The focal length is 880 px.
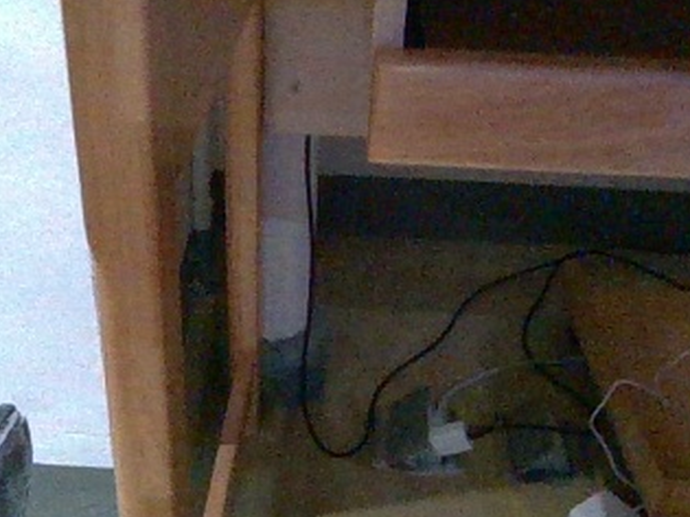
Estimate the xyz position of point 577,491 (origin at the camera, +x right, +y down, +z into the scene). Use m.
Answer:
(0.282, 0.285, 1.080)

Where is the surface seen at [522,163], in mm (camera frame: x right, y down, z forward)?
(76, -41, 380)

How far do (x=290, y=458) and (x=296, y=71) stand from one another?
0.495m

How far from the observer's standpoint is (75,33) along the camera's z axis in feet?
1.214

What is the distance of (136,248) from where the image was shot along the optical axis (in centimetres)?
42.8

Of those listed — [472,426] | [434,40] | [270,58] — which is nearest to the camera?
[434,40]

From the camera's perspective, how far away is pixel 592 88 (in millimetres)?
367

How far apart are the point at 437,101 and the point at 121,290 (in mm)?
186

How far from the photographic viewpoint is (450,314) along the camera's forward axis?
1.393 metres

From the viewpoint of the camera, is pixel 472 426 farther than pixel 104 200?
Yes

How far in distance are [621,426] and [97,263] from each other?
32.36 inches

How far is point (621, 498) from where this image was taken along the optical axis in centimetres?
108.0

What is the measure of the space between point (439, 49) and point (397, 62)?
21 millimetres

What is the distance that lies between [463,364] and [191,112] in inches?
34.74

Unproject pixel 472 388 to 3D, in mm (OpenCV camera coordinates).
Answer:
(176, 182, 1235)

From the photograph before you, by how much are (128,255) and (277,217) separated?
596mm

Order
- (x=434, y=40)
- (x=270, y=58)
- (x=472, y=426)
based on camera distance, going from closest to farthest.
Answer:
(x=434, y=40)
(x=270, y=58)
(x=472, y=426)

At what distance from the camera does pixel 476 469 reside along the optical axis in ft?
3.624

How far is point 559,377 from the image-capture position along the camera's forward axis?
4.175 feet

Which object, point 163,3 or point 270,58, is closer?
point 163,3

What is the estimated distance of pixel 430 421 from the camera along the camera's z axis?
1.167 m

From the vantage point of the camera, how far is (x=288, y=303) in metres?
1.101

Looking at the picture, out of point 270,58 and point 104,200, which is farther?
point 270,58
